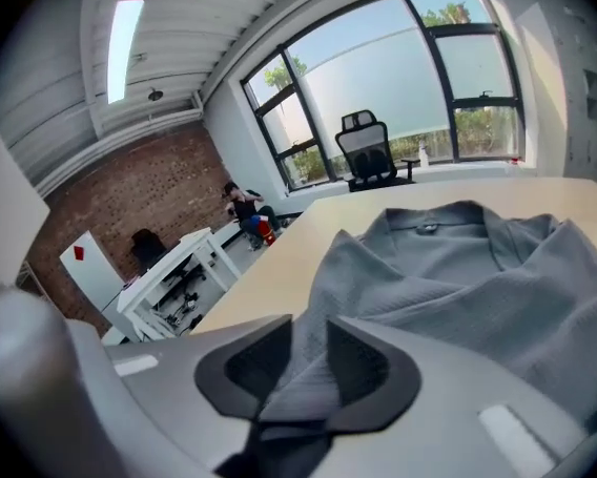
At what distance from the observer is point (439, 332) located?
96mm

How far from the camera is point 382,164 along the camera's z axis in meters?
1.293

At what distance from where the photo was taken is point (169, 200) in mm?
2237

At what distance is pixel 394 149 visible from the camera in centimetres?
157.1

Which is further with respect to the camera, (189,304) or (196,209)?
(196,209)

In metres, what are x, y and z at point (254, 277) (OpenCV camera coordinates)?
(-0.087, 0.077, 0.307)

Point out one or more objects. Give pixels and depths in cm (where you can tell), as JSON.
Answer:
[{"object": "shirt", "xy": [475, 277]}, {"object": "office chair", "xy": [365, 147], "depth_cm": 128.0}]

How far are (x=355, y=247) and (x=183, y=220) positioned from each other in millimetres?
3066

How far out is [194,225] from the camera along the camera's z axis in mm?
2596

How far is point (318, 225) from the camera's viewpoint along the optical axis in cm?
38.8

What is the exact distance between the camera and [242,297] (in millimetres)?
271

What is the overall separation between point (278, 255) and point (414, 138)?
6.814ft

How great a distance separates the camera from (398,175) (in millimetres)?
1464

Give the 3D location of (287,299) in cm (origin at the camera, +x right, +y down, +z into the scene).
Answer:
(-1.7, 8.9, 22.3)

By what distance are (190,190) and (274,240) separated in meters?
1.869

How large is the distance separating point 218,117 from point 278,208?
6.617ft

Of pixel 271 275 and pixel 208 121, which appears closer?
pixel 271 275

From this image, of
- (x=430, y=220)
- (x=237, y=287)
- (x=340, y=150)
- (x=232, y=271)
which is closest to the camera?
(x=430, y=220)
